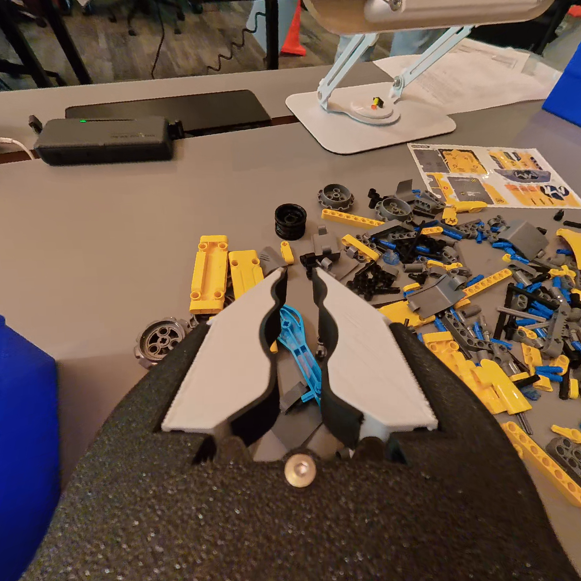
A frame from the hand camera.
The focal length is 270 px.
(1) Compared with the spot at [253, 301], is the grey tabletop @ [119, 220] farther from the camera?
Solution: yes
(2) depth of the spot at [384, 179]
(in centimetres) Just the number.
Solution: 32.7
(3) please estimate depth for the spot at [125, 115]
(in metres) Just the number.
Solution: 0.377
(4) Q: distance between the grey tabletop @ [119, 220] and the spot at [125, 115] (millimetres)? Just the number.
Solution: 203
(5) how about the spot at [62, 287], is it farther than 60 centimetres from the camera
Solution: no
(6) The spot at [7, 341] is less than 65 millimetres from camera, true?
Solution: no
